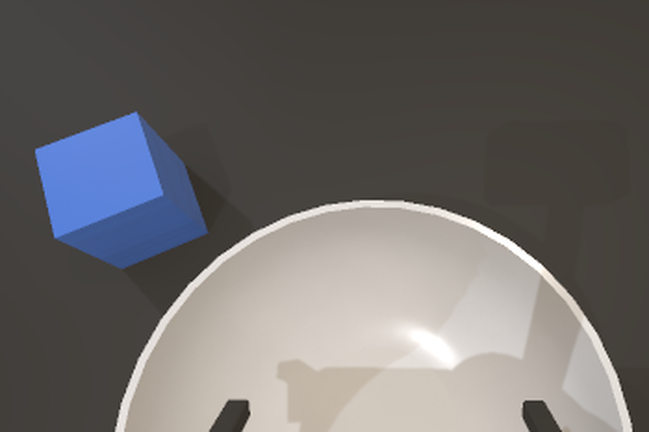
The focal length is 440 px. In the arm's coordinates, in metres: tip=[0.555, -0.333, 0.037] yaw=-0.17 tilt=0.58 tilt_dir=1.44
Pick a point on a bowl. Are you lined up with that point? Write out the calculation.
Bowl: pixel (375, 416)
Going straight down, the gripper lands at: (388, 405)
Error right in the image: about -0.005 m
Error up in the image: about -0.005 m
Image right, in the arm's axes = (cos(yaw), sin(yaw)) = (cos(-0.17), sin(-0.17)) = (0.986, -0.169)
Image up, in the arm's axes = (-sin(yaw), cos(yaw)) = (0.169, 0.986)
Move = error right * image right + error up * image up = -0.005 * (0.986, -0.169) + (-0.005) * (0.169, 0.986) = (-0.006, -0.004) m
New position = tip + move = (0.555, -0.333) + (-0.006, -0.004) = (0.549, -0.337) m
Length of the move = sqrt((-0.006)^2 + (-0.004)^2) = 0.007 m
Lined up (within 0.02 m)? 0.007 < 0.02, so yes
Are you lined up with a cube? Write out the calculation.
Cube: pixel (119, 193)
Going straight down, the gripper lands at: (388, 405)
Error right in the image: about -0.116 m
Error up in the image: about 0.087 m
Image right, in the arm's axes = (cos(yaw), sin(yaw)) = (cos(-0.17), sin(-0.17)) = (0.986, -0.169)
Image up, in the arm's axes = (-sin(yaw), cos(yaw)) = (0.169, 0.986)
Move = error right * image right + error up * image up = -0.116 * (0.986, -0.169) + 0.087 * (0.169, 0.986) = (-0.100, 0.105) m
New position = tip + move = (0.555, -0.333) + (-0.100, 0.105) = (0.455, -0.228) m
Length of the move = sqrt((-0.100)^2 + 0.105^2) = 0.145 m
Lined up (within 0.02 m)? 0.145 >= 0.02, so no
